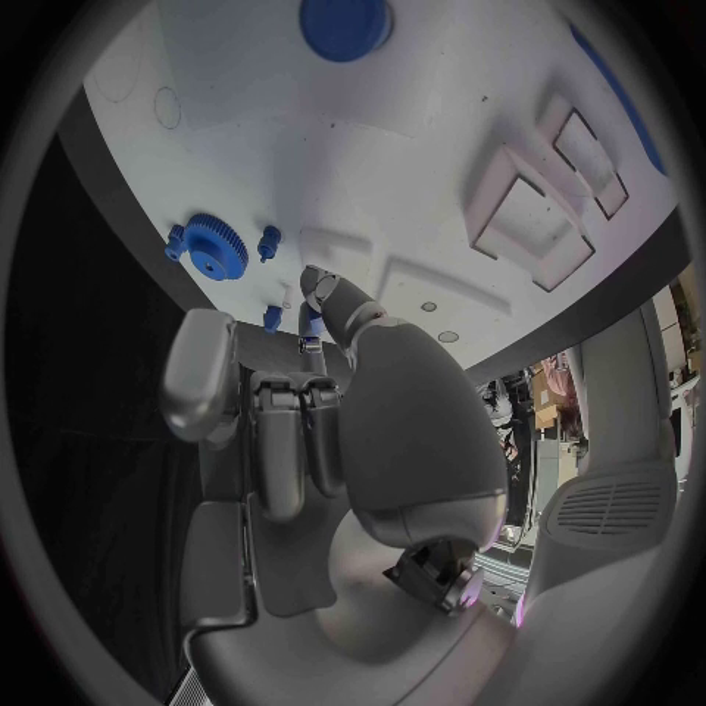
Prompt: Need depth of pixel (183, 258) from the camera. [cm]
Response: 16.5 centimeters

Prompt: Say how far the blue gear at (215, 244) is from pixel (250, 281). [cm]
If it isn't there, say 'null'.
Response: 6.1 centimeters

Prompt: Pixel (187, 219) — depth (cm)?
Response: 12.0 centimeters

